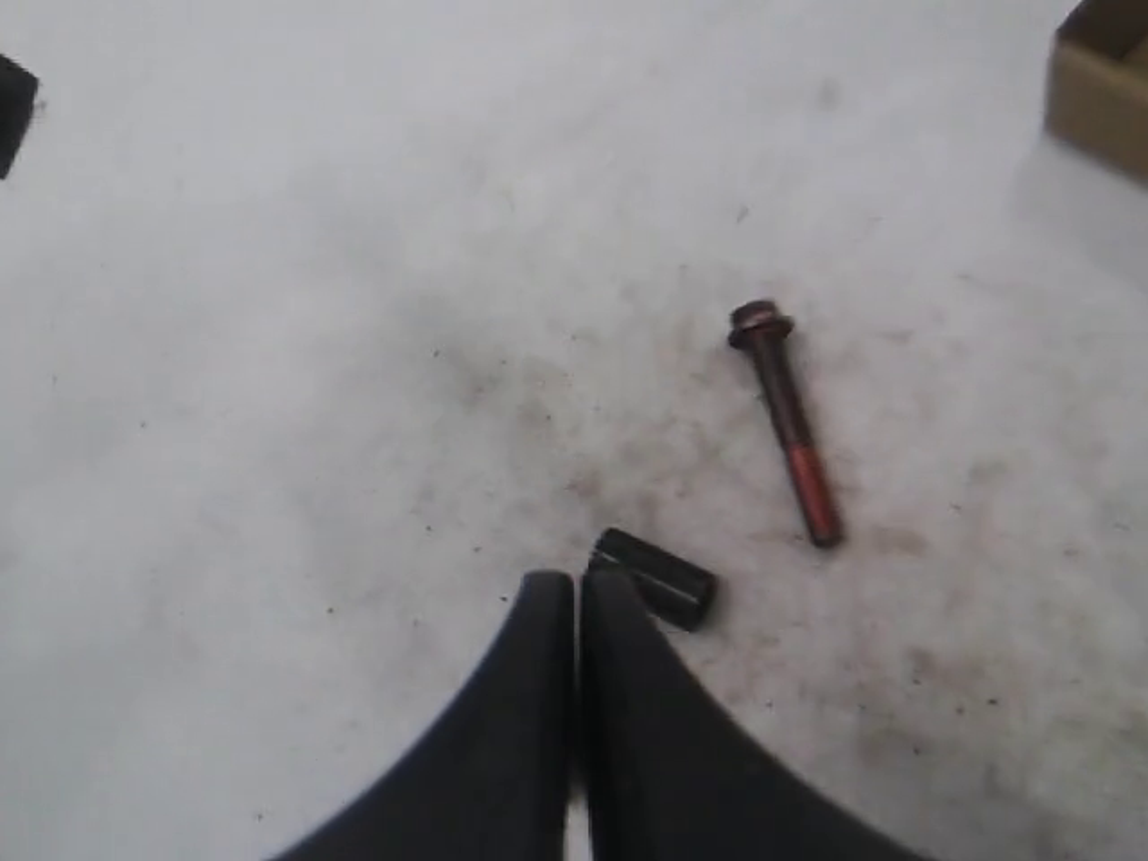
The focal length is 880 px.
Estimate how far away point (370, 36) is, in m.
0.417
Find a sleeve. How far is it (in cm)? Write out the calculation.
Pixel: (659, 578)
Endpoints: (594, 550), (711, 608)
Size in the image = √((711 − 594)² + (608 − 550)²) = 131 px
True size ≈ 3.8 cm
Depth = focal length × true size ÷ size in the image = 880 × 3.8 ÷ 131 = 25.5 cm
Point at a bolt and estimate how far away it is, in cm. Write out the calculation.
Pixel: (790, 422)
Endpoints: (752, 301), (811, 540)
Size in the image = √((811 − 752)² + (540 − 301)²) = 246 px
True size ≈ 7.6 cm
Depth = focal length × true size ÷ size in the image = 880 × 7.6 ÷ 246 = 27.2 cm
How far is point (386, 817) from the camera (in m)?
0.065
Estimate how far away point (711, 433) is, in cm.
28.3
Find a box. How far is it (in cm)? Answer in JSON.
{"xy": [1104, 92], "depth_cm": 23.9}
